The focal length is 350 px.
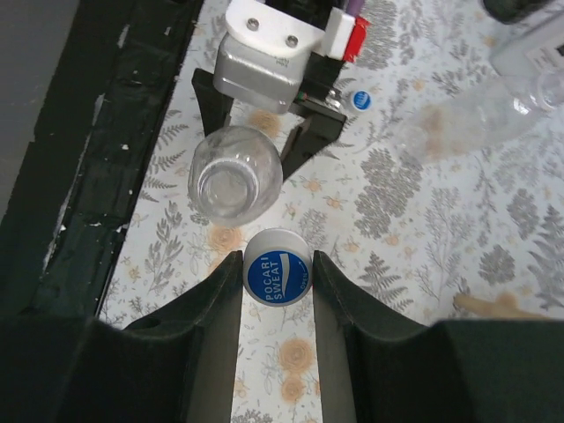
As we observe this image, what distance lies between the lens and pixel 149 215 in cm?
39.9

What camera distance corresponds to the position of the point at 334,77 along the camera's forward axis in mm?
169

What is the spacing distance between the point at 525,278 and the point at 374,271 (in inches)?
9.59

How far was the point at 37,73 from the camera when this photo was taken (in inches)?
14.97

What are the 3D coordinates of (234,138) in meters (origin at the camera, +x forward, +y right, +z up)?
(0.194, -0.027, 0.043)

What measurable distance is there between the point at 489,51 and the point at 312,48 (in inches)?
18.46

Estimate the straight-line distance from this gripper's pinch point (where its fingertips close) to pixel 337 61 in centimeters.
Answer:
9.8

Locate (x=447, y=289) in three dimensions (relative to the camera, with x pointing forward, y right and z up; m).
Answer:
(0.476, 0.228, -0.103)

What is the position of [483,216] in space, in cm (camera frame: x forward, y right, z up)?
(49.2, 28.8, -0.1)

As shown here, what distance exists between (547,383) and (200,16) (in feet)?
1.580

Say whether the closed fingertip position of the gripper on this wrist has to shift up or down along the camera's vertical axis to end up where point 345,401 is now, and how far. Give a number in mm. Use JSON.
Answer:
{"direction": "down", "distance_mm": 22}

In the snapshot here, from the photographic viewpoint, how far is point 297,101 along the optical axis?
8.80 inches

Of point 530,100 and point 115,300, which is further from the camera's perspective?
point 115,300

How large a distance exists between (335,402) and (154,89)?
0.409 metres

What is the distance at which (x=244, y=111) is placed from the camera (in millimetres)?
426

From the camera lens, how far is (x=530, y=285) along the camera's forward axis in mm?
506

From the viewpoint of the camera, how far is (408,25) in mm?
478

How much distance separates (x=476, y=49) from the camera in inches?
19.68

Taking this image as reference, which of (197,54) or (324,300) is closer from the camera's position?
(324,300)

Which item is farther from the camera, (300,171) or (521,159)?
(521,159)

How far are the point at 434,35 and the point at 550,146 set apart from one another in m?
0.247

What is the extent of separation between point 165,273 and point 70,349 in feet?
1.275

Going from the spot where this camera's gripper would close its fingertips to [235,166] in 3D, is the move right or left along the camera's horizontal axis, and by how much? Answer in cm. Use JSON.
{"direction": "left", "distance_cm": 2.1}

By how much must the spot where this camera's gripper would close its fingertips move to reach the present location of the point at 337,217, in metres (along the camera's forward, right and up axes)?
(0.298, 0.073, 0.017)

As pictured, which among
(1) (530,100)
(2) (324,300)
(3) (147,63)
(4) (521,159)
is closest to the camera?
(2) (324,300)

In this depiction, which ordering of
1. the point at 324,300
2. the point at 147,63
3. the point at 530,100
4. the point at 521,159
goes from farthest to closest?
the point at 521,159 > the point at 147,63 > the point at 530,100 > the point at 324,300

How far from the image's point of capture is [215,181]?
0.161 meters
